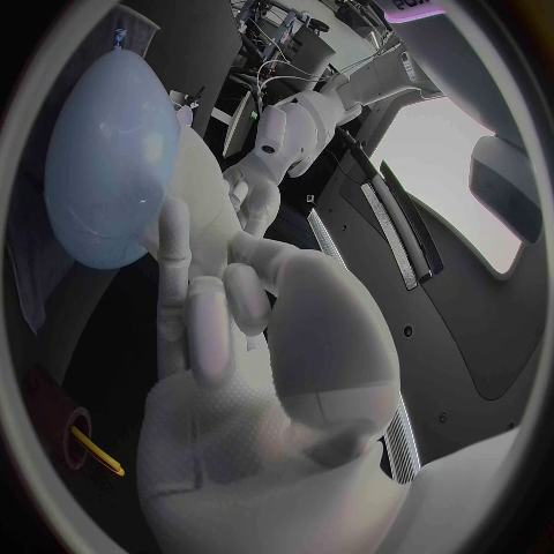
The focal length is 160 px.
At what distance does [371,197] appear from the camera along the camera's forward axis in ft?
1.582

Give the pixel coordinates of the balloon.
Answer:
(110,162)

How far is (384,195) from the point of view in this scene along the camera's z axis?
442mm

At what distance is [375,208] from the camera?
46.7 cm

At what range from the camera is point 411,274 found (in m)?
0.373

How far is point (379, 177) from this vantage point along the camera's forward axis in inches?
17.91

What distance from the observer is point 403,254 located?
0.395 m

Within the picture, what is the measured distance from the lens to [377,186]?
18.15 inches
